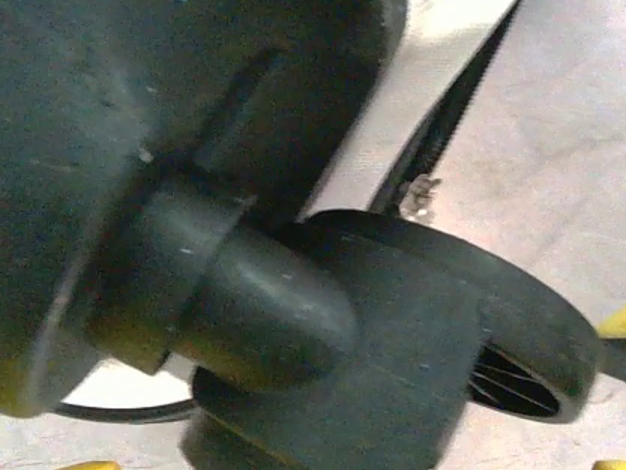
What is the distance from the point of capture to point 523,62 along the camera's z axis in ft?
1.003

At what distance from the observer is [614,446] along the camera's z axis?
267 millimetres

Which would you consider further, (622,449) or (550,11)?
(550,11)

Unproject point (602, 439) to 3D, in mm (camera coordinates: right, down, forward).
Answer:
(139, 98, 267)

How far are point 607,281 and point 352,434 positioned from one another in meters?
0.253

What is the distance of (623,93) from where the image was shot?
12.31 inches

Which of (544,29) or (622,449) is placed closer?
(622,449)

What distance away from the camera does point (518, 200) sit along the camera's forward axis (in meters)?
0.288

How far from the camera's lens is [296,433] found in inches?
3.06

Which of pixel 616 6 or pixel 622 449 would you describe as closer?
pixel 622 449

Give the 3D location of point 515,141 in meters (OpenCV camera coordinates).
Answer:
(0.103, -0.047, 0.295)

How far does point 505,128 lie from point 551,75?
4.3cm

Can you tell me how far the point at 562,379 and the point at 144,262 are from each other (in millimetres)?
66

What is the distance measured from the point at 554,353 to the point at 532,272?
0.204 meters

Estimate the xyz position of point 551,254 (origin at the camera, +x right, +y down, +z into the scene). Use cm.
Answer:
(11.8, 1.0, 28.5)

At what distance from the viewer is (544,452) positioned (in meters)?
0.262

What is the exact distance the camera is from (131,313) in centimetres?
7.3

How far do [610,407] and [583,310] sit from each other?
1.92 inches

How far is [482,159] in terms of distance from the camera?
290mm

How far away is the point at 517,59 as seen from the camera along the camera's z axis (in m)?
0.306

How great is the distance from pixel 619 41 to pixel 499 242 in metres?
0.141
